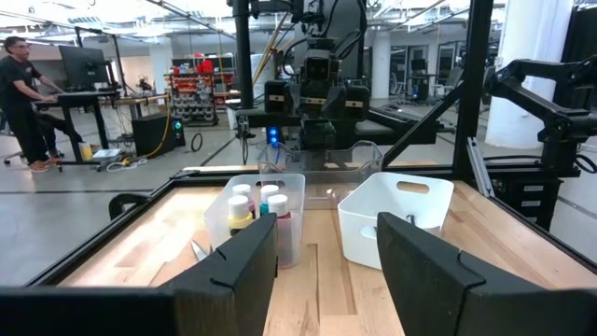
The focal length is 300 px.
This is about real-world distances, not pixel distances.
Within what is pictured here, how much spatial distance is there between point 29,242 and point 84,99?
84.18 inches

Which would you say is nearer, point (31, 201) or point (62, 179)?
point (31, 201)

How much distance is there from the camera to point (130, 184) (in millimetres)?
3342

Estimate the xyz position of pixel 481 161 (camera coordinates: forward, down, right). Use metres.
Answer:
(0.689, -0.020, 0.414)

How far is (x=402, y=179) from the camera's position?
0.556m

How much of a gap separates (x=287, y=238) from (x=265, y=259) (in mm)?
323

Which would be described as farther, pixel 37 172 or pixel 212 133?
pixel 212 133

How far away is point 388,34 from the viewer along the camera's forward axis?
429.7cm

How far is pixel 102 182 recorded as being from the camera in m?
3.470

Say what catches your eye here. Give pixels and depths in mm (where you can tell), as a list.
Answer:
- tray (362, 207): 504 mm
- bottles (263, 210)

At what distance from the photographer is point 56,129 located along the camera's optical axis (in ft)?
13.028

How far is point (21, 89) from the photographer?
3.306m

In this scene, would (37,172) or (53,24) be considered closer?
(37,172)

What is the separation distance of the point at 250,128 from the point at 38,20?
519.6cm

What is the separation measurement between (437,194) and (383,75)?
14.099ft

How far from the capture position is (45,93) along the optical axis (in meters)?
3.562

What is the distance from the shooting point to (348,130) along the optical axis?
104.9cm

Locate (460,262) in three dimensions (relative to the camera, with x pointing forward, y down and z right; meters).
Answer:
(0.068, 0.021, 0.036)
